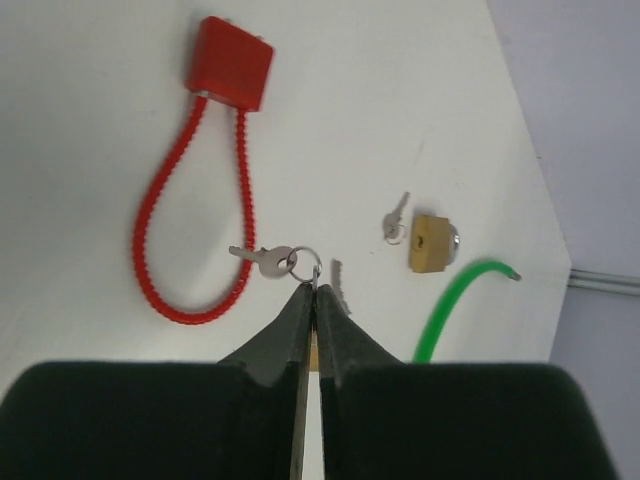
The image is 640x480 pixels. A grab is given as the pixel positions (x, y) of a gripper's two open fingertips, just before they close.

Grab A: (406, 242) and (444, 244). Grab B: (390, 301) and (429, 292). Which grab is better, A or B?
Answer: A

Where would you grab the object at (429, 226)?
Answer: [[415, 294], [439, 196]]

